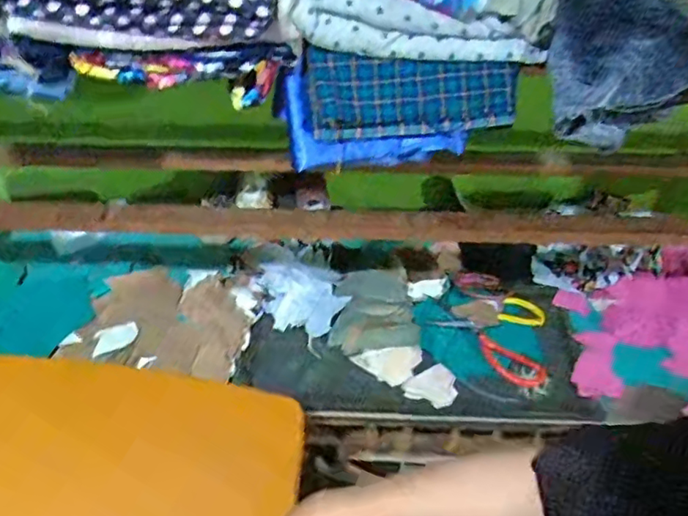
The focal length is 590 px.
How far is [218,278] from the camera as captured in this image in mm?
1007

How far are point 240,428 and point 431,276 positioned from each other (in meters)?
0.425

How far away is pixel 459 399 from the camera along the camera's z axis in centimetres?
87.7

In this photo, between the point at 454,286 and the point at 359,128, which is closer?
the point at 359,128

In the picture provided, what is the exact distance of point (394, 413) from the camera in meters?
0.882

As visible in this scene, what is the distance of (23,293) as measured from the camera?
3.315ft

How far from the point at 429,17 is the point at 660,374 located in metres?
0.663

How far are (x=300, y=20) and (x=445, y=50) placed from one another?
0.484ft

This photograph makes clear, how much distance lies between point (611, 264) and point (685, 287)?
0.115 metres

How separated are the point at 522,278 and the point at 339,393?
40.2 centimetres

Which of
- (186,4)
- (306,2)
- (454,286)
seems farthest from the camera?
(454,286)

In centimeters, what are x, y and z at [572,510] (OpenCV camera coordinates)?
(16.1, 17.8, 42.2)

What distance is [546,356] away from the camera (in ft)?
3.007

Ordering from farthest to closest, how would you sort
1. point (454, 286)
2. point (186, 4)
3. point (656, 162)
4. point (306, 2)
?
point (454, 286)
point (656, 162)
point (306, 2)
point (186, 4)

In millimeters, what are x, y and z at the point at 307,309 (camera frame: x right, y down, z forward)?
(-60, 84, 948)

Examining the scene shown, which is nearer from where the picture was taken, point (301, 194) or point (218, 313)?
point (218, 313)

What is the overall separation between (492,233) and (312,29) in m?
0.367

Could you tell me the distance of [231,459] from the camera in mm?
728

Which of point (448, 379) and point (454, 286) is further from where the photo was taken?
point (454, 286)

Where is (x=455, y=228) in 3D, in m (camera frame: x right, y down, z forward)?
(0.148, -0.040, 0.793)

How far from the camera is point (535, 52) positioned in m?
0.591

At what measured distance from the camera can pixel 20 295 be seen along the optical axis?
1.010m

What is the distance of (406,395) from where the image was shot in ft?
2.918
